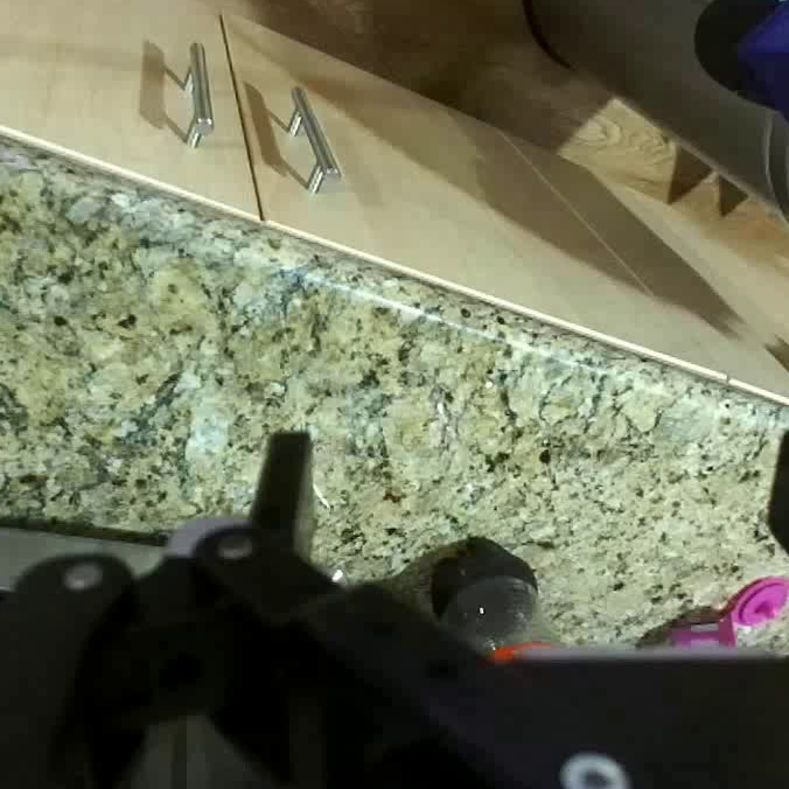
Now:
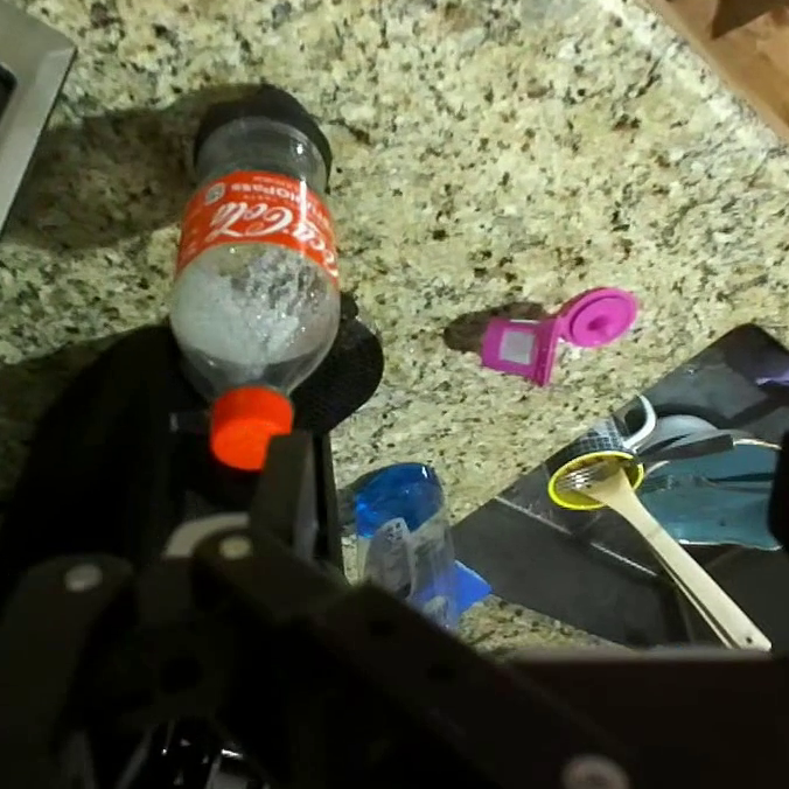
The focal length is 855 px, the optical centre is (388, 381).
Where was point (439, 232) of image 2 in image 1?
[618, 585]
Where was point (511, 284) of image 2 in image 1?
[683, 599]
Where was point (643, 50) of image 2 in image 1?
[751, 431]
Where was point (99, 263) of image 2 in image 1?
hidden
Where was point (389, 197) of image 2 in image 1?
[575, 575]
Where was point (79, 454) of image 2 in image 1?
out of view
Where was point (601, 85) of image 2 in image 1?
[724, 460]
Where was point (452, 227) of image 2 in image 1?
[627, 578]
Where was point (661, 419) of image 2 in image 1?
out of view
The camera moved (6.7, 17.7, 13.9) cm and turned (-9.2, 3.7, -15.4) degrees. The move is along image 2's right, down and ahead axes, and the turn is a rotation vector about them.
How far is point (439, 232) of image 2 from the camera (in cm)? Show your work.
Match in image 1: (618, 585)
Lens distortion: small
Without the rotation = (618, 585) rotated by (9.2, -3.7, 15.4) degrees = (513, 488)
Parallax in y = 488 - 232 = 256 px
Pixels from centre = 488 - 381 = 107 px
Depth = (focal length × move down - pixels from centre × move ahead) / parallax = (855 × 17.7 - 107 × 13.9) / 256 = (15133.5 - 1487.3) / 256 = 13646.2 / 256 = 53.3 cm
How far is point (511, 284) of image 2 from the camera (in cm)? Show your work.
Match in image 1: (683, 599)
Lens distortion: small
Without the rotation = (683, 599) rotated by (9.2, -3.7, 15.4) degrees = (568, 515)
Parallax in y = 515 - 284 = 231 px
Pixels from centre = 515 - 381 = 134 px
Depth = (focal length × move down - pixels from centre × move ahead) / parallax = (855 × 17.7 - 134 × 13.9) / 231 = (15133.5 - 1862.6) / 231 = 13270.9 / 231 = 57.4 cm
